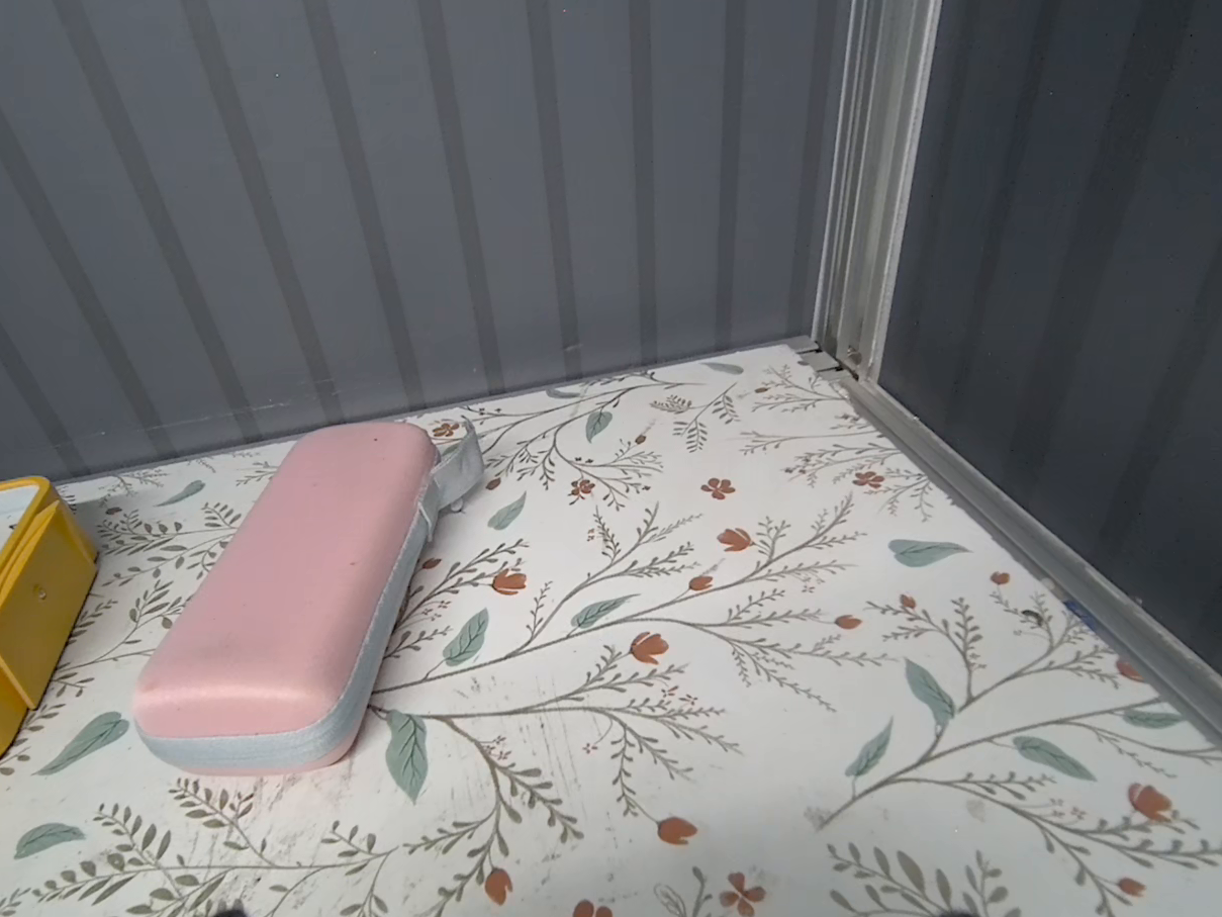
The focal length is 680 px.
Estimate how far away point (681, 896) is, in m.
0.205
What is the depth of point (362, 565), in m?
0.264
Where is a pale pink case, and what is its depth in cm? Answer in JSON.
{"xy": [255, 685], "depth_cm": 22.3}
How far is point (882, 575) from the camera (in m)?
0.303
